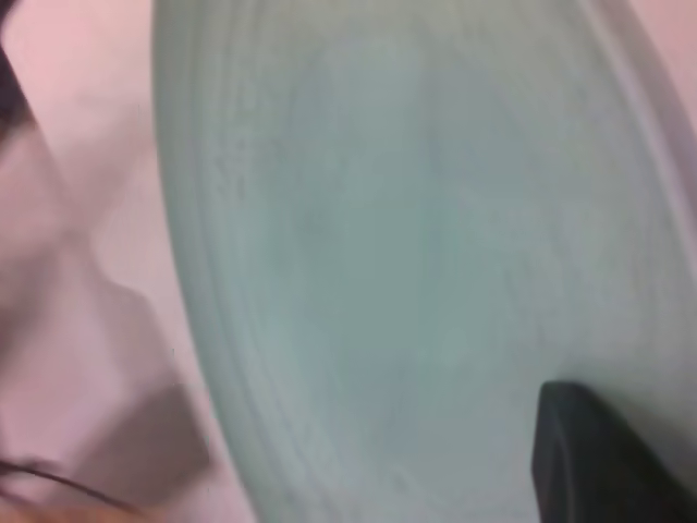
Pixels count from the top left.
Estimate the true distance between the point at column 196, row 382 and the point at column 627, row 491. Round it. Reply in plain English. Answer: The real-world distance between the point at column 196, row 382 and the point at column 627, row 491 is approximately 14 inches.
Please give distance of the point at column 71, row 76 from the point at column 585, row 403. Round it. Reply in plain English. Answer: distance from the point at column 71, row 76 to the point at column 585, row 403 is roughly 24 inches
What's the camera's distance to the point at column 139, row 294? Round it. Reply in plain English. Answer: Relative to the camera, the point at column 139, row 294 sits at a depth of 18 inches.
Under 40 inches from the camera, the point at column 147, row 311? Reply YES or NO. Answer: YES
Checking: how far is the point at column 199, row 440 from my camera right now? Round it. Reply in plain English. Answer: The z-distance from the camera to the point at column 199, row 440 is 16 inches.
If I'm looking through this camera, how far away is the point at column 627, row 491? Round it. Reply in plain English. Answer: From the look of it, the point at column 627, row 491 is 3 inches from the camera.
